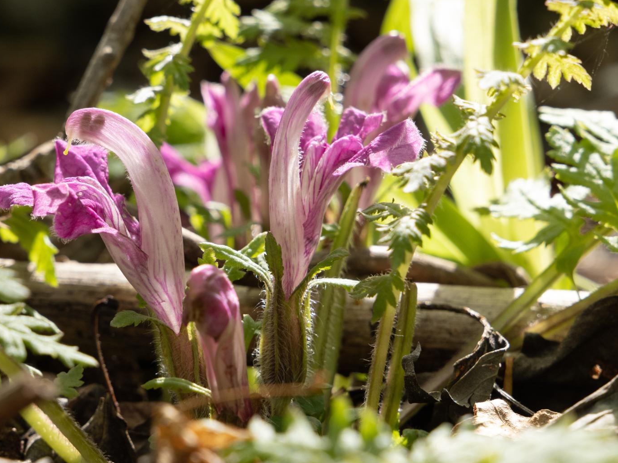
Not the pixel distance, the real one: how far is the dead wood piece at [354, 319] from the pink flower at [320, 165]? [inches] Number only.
2.1
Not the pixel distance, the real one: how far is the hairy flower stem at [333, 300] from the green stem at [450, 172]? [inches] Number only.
1.7
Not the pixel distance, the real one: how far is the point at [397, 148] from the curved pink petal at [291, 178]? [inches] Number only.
0.7
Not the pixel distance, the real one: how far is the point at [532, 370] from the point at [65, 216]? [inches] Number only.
3.3
